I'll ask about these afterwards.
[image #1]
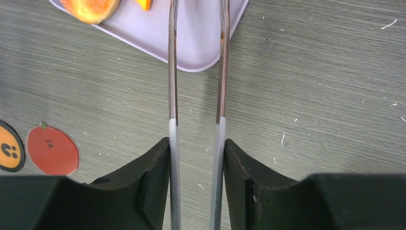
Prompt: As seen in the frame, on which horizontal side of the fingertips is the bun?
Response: Left

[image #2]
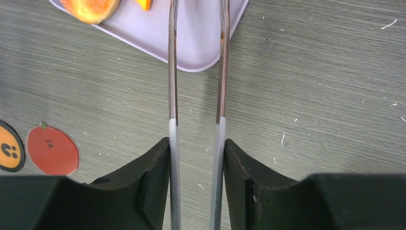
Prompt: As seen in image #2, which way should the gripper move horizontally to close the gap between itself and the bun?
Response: Left

